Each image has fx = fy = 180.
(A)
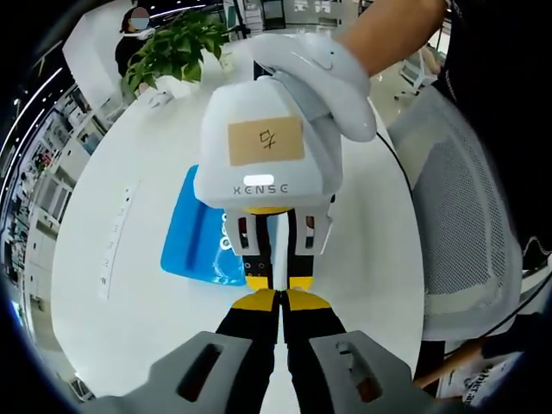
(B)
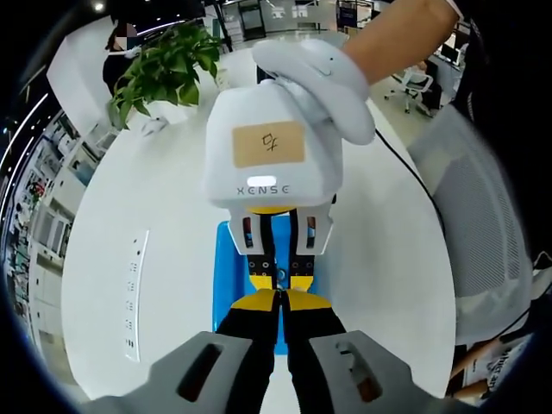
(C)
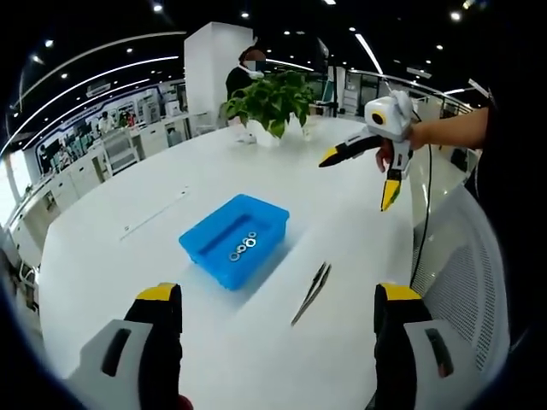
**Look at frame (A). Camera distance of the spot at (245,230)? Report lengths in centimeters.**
The spot at (245,230) sits about 14.4 centimetres away.

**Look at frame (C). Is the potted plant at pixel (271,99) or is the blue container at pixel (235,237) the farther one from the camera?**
The more distant is the potted plant.

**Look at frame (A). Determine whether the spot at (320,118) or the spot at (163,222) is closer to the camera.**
The spot at (320,118), I think.

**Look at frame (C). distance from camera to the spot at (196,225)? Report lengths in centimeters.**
Roughly 29.1 centimetres from the viewpoint.

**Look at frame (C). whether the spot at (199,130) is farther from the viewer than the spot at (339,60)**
no

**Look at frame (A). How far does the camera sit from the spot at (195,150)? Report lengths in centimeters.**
About 35.9 centimetres.

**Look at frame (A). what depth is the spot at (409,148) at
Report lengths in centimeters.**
Roughly 31.8 centimetres from the viewpoint.

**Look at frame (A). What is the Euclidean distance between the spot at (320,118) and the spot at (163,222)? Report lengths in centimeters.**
Around 32.2 centimetres, point to point.

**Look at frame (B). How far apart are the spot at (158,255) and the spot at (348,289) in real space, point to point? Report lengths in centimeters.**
Best guess: 32.9 centimetres.

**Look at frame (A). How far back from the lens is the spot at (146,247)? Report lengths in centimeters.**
Somewhere near 26.0 centimetres.

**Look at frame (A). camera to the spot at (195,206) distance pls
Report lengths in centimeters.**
27.6 centimetres or so.

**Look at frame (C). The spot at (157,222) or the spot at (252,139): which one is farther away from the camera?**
The spot at (252,139) is farther.

